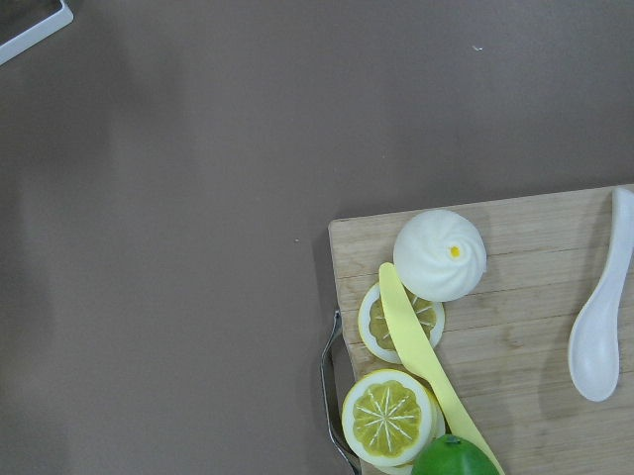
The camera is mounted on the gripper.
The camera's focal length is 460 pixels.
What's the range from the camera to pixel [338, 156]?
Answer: From the viewpoint of this photo, pixel [338, 156] is 339 millimetres away.
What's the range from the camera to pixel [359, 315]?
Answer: From the viewpoint of this photo, pixel [359, 315] is 309 millimetres away.
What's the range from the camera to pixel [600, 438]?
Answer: From the viewpoint of this photo, pixel [600, 438] is 314 millimetres away.
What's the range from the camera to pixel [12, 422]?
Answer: From the viewpoint of this photo, pixel [12, 422] is 309 millimetres away.
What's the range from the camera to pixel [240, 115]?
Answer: From the viewpoint of this photo, pixel [240, 115] is 338 millimetres away.
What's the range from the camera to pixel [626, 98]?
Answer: From the viewpoint of this photo, pixel [626, 98] is 355 millimetres away.
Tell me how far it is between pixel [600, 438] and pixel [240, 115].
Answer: The vector from pixel [600, 438] to pixel [240, 115] has a length of 340 millimetres.
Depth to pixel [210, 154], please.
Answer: From the lens, pixel [210, 154] is about 334 millimetres away.
